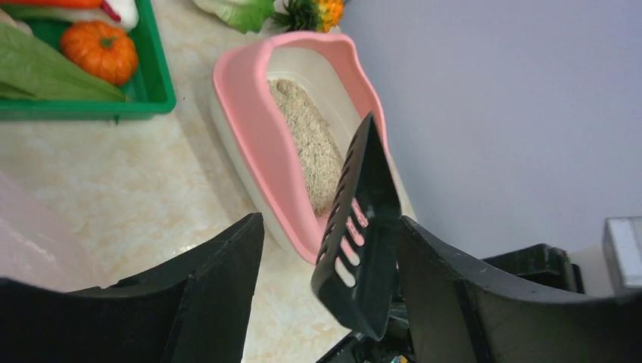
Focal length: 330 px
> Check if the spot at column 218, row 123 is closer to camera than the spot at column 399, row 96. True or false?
True.
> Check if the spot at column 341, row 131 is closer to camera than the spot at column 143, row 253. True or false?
False.
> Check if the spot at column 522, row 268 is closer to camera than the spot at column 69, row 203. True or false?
True.
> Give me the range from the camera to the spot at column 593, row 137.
23.3 inches.
